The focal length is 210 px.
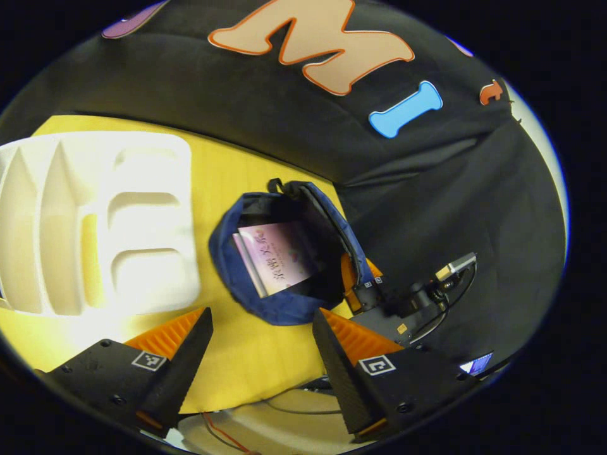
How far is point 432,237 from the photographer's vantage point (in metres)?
0.74

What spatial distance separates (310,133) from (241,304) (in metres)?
0.52

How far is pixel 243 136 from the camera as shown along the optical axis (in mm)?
497

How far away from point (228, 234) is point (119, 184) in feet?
0.72

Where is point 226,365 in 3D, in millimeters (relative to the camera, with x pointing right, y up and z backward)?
(-122, -278, -259)

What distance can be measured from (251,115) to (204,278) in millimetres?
436

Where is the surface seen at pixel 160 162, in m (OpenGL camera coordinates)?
(-0.167, 0.093, -0.187)

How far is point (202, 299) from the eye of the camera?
302 millimetres

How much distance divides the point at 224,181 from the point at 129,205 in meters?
0.34

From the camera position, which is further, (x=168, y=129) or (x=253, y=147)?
(x=253, y=147)

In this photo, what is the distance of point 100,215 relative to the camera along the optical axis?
12.0 cm

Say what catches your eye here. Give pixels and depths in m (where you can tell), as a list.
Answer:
- pink book [280,256]: 0.413 m
- white bookshelf [97,221]
- yellow table [242,360]: 0.282 m

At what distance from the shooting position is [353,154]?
2.115ft

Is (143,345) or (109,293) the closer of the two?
(143,345)

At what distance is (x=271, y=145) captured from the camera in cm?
55.5

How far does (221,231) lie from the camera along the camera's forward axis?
0.33 meters

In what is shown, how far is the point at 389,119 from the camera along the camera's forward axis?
484 mm

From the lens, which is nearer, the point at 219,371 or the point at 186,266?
the point at 186,266
